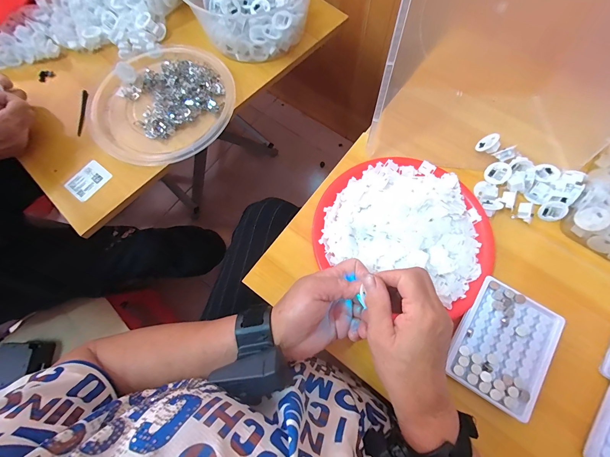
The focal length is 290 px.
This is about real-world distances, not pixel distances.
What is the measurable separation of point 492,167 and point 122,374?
52.6 centimetres

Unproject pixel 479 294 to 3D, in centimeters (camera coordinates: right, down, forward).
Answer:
(21.5, 8.2, 35.7)

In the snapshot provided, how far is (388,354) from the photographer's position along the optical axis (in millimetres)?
252

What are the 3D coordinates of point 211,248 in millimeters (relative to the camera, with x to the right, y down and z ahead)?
(-215, 45, 665)

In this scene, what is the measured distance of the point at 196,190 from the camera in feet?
2.926

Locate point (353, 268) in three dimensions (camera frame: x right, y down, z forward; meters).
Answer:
(0.053, 0.044, 0.317)

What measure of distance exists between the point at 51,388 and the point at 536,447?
1.595 feet

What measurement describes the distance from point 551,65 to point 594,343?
40.1cm

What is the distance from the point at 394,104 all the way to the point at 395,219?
0.219 metres

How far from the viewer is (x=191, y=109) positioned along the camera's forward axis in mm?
482

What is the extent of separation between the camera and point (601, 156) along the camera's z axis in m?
0.405

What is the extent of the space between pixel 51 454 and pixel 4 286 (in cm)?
44.2

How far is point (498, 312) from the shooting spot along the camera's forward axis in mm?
349

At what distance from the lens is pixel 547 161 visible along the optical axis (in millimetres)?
416

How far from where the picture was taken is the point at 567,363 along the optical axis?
35.2 centimetres

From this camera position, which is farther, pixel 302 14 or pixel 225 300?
pixel 302 14

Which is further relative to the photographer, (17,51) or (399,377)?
(17,51)

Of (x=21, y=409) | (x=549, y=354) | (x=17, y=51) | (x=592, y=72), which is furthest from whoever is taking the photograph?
(x=17, y=51)

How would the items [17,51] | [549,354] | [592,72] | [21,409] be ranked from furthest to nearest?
[17,51] → [592,72] → [549,354] → [21,409]

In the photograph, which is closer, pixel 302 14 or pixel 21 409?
pixel 21 409

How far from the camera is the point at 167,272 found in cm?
63.1

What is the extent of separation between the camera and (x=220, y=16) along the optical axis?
0.493 meters

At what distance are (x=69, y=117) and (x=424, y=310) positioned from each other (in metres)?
0.704
